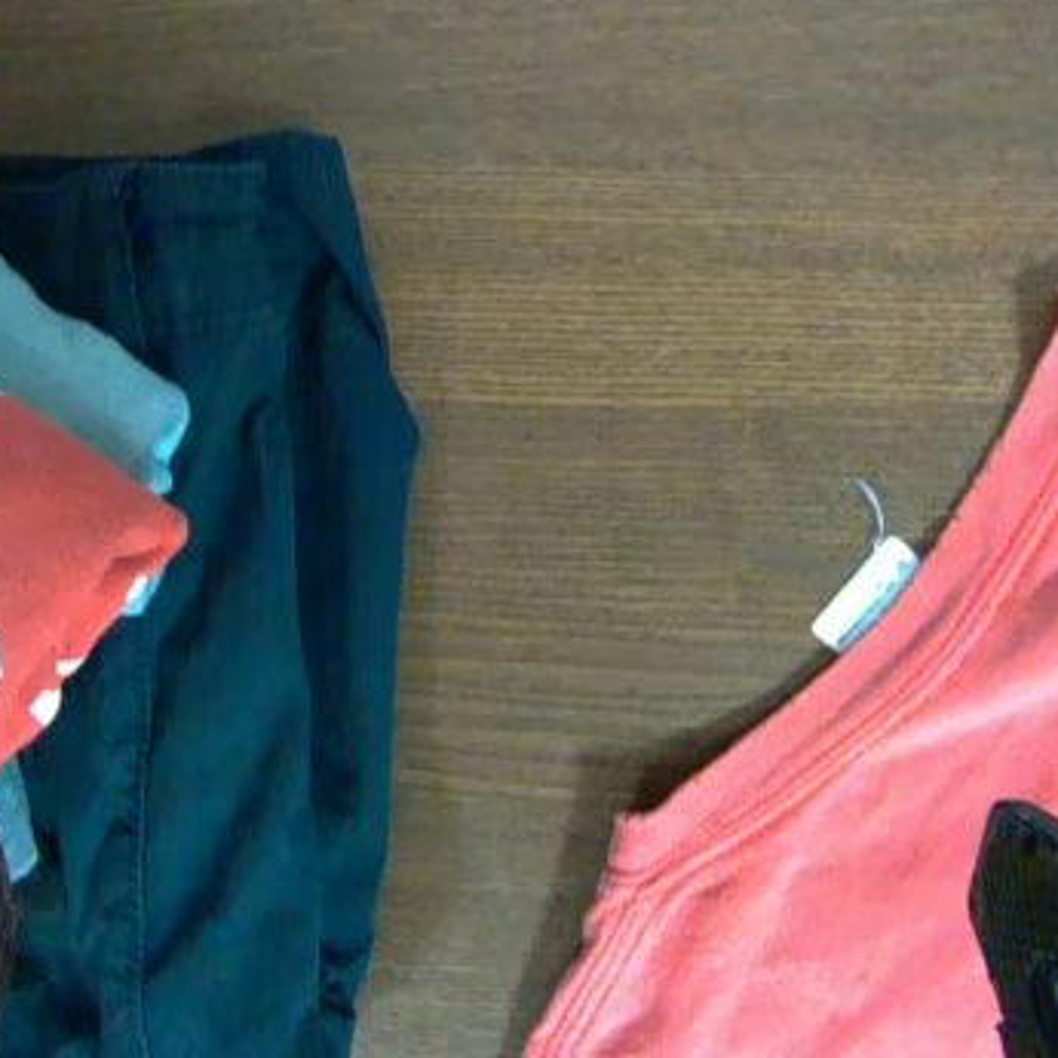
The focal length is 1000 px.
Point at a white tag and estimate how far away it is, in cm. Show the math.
Position in the image: (869, 596)
Opposite edges: (826, 645), (908, 545)
Apparent size = √((908 − 826)² + (645 − 545)²) = 129 px
Actual size ≈ 3.4 cm
Depth = focal length × actual size ÷ apparent size = 1000 × 3.4 ÷ 129 = 26.4 cm
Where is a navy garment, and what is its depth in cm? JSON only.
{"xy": [207, 765], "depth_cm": 23.2}
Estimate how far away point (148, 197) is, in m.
0.231
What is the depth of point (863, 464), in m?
0.266
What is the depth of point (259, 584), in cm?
24.0
